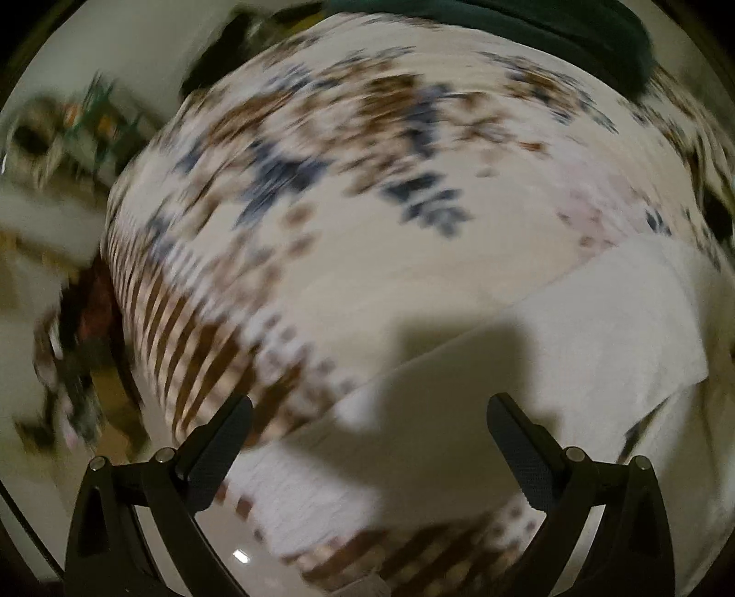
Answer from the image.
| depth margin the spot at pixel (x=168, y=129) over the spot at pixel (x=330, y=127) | 4 inches |
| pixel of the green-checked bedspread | No green-checked bedspread in view |
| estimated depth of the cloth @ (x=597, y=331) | 6 inches |
